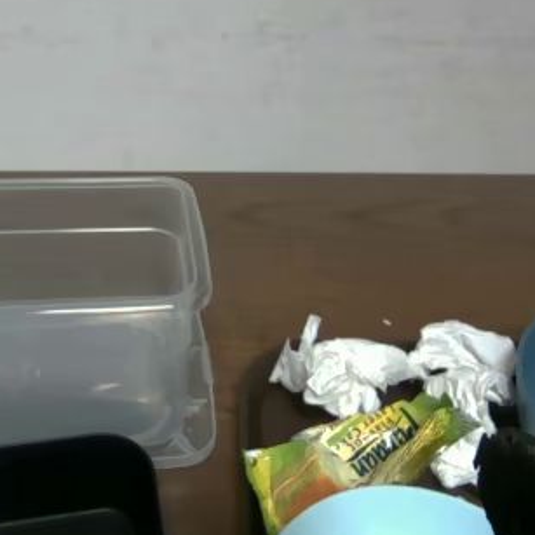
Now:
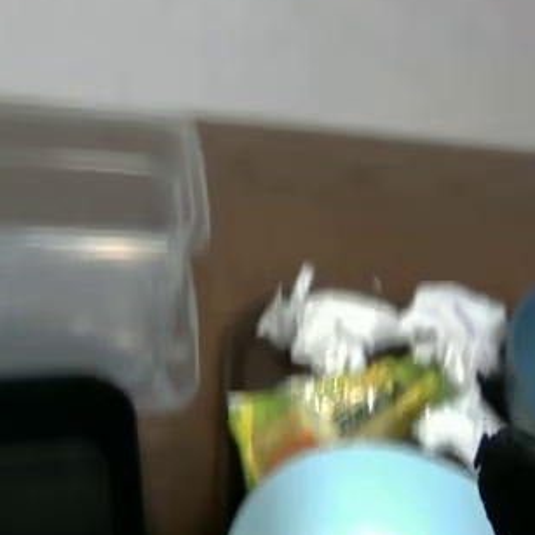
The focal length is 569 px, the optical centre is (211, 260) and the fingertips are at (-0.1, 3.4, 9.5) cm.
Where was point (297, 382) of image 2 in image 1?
[312, 427]
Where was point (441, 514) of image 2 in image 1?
out of view
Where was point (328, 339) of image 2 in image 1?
[340, 379]
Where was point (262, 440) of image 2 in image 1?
[281, 488]
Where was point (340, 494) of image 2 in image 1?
[361, 533]
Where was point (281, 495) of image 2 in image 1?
out of view
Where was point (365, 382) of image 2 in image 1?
[379, 421]
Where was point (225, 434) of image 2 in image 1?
[245, 486]
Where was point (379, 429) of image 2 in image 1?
[396, 467]
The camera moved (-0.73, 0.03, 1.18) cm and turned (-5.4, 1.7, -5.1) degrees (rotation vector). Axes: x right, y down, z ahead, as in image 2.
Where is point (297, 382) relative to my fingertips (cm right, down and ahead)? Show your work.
Match in image 1: (312, 427)
Lens distortion: small
Without the rotation = (312, 427) rotated by (5.4, -1.7, 5.1) degrees = (280, 377)
Shift in x = 280 - 297 = -17 px
Pixels from centre = 280 - 211 = 69 px
Depth = (focal length × move right - pixels from centre × move ahead) / shift = (569 × (-0.73) - 69 × 1.18) / (-17) = (-415.37 - 81.42) / (-17) = -496.79 / (-17) = 29.2 cm
Right of the camera = (x - centre x) × depth / focal length = (297 - 211) × 29.2 / 569 = 4.4 cm
Down from the camera = (y - centre y) × depth / focal length = (382 - 260) × 29.2 / 569 = 6.3 cm
Offset = (right, down, depth) - fingertips = (4.4, 6.3, 29.2) - (-0.1, 3.4, 9.5) = (4.5, 2.9, 19.7) cm
Would the fingertips close on that exact spot? no
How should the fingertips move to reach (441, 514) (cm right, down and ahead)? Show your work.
Match in image 1: out of view, so can't triangulate
Estimated depth ≈ 21.3 cm
Right of the camera = (x - centre x) × depth / focal length = (441 - 211) × 21.3 / 569 = 8.6 cm
Down from the camera = (y - centre y) × depth / focal length = (514 - 260) × 21.3 / 569 = 9.5 cm
Offset = (right, down, depth) - fingertips = (8.6, 9.5, 21.3) - (-0.1, 3.4, 9.5) = (8.7, 6.1, 11.8) cm
Would the fingertips close on that exact spot? no
